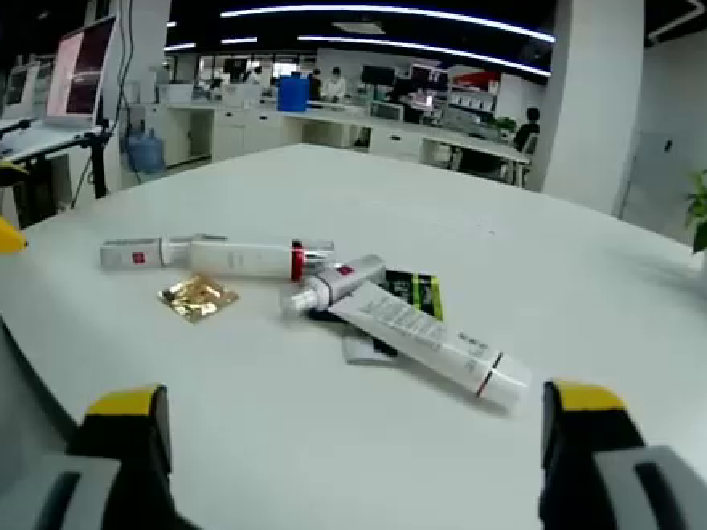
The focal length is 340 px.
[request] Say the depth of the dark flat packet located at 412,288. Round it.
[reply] Approximately 0.38 m
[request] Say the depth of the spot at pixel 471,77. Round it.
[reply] Approximately 4.70 m
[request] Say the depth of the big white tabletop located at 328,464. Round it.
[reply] Approximately 0.19 m
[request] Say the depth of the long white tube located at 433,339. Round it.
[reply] Approximately 0.27 m
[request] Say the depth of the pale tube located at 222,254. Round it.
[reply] Approximately 0.35 m
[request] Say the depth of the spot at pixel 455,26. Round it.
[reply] Approximately 4.28 m
